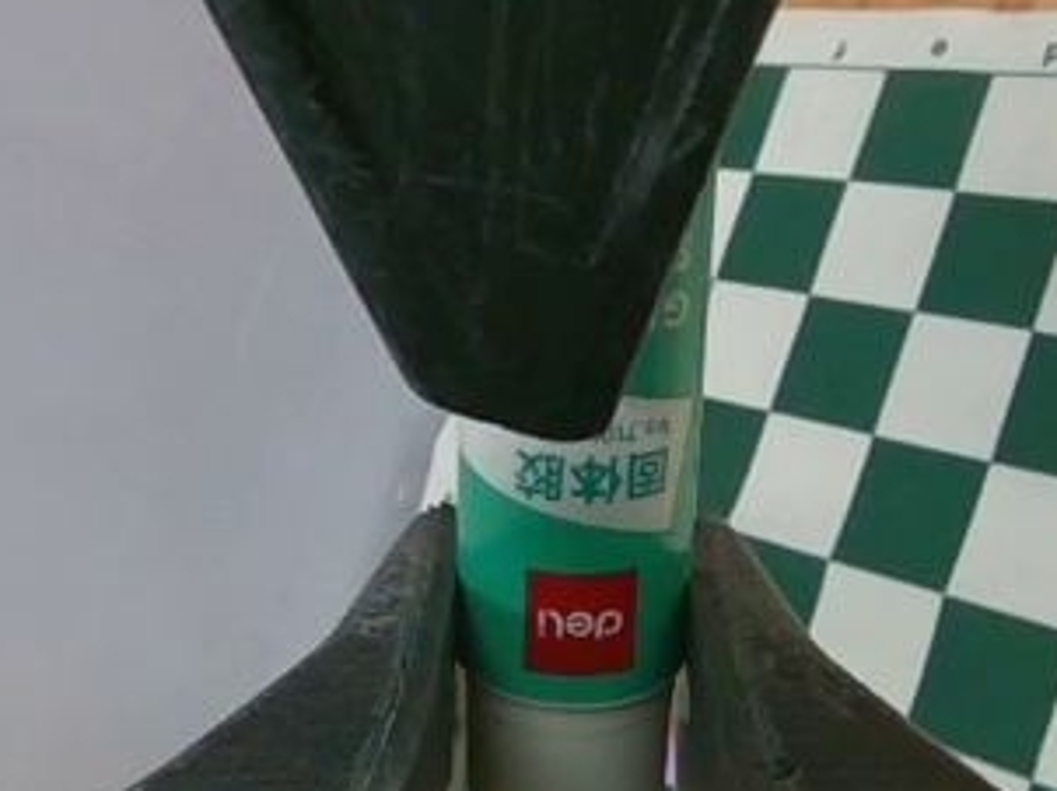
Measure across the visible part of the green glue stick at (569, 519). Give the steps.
Actual size ≈ 1.8 cm
Opposite edges: (458, 513), (692, 527)
Size in the image = √((692 - 458)² + (527 - 513)²) = 234 px
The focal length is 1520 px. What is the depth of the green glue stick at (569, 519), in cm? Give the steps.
Distance from the camera = focal length × actual size / size in the image = 1520 × 1.8 / 234 = 11.7 cm
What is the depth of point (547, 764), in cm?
12.3
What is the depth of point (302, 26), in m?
0.083
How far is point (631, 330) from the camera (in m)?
0.092
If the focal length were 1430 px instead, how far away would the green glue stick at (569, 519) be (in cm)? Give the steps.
Distance from the camera = focal length × actual size / size in the image = 1430 × 1.8 / 234 = 11.0 cm
